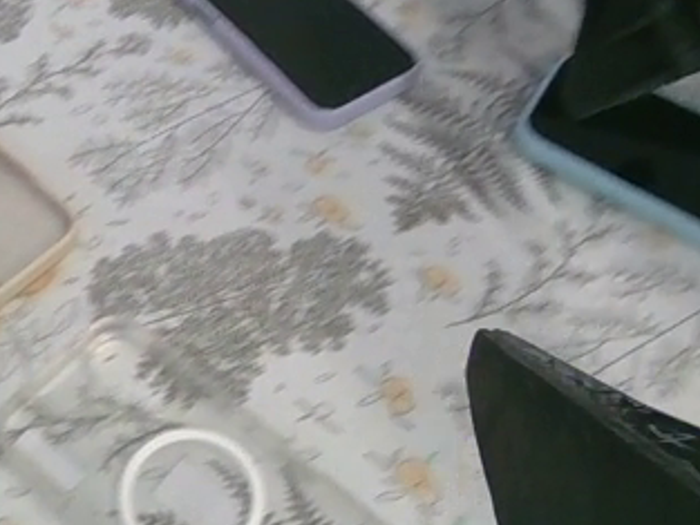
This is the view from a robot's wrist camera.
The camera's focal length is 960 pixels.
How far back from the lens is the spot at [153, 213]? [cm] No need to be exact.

approximately 43 centimeters

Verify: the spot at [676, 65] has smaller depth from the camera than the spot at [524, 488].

no

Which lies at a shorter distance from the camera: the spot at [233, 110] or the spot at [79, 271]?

the spot at [79, 271]

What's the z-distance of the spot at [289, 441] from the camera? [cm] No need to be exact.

approximately 38 centimeters

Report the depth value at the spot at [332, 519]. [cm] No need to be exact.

approximately 37 centimeters

